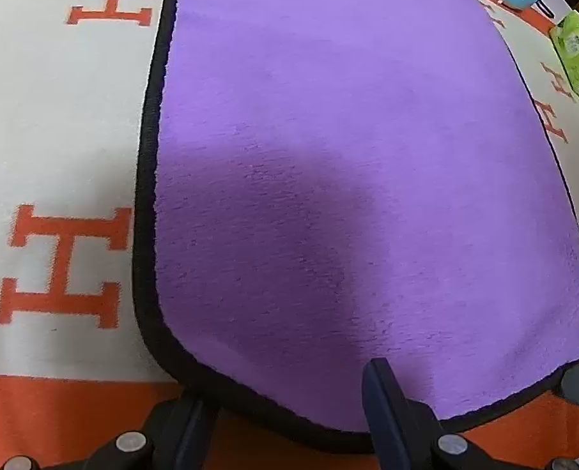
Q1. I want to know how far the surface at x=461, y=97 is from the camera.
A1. Approximately 0.231 metres.

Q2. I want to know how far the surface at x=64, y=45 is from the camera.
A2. Approximately 0.154 metres.

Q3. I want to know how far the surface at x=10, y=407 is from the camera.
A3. Approximately 0.097 metres.

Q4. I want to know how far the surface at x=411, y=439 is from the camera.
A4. Approximately 0.077 metres.

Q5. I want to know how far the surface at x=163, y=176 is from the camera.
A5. Approximately 0.141 metres.

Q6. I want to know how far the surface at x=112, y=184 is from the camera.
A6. Approximately 0.139 metres.

